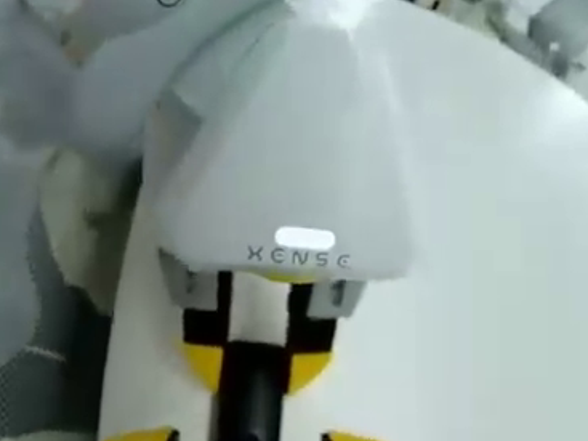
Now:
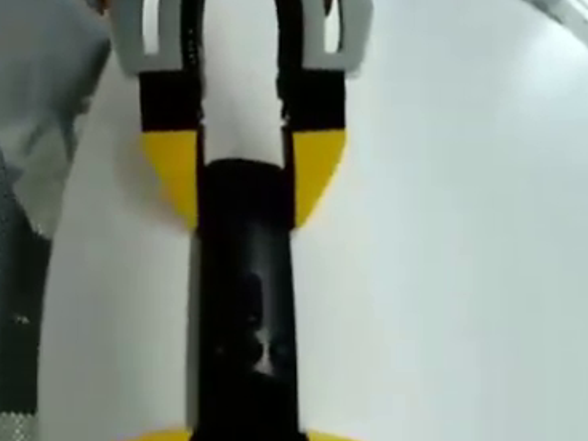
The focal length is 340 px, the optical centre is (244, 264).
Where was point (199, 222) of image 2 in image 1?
[219, 389]
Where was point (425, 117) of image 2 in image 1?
[416, 272]
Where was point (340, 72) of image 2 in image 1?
[334, 320]
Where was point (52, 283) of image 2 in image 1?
[105, 412]
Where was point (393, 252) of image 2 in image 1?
[359, 405]
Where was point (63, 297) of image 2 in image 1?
[114, 424]
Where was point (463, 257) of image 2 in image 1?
[417, 405]
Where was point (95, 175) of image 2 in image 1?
[135, 328]
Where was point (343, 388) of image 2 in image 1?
out of view
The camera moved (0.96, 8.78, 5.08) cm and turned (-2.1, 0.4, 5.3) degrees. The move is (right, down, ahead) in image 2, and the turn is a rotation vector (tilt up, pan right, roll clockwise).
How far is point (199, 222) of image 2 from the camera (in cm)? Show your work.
Same point in image 1: (219, 389)
Lens distortion: too large to triangulate
Depth by eye: about 14.9 cm
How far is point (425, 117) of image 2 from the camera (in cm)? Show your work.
Same point in image 1: (416, 272)
Lens distortion: too large to triangulate
Depth by eye: about 19.7 cm
